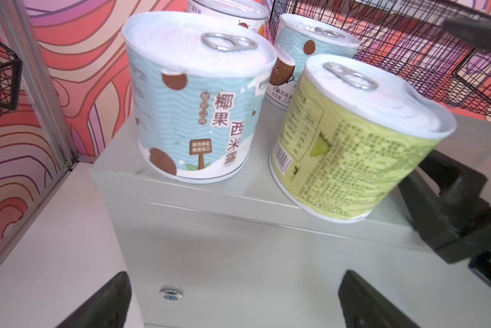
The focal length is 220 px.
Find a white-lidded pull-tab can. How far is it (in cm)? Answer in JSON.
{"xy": [200, 63], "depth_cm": 8.9}
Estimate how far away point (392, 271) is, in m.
0.17
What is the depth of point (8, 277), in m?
0.36
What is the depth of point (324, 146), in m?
0.11
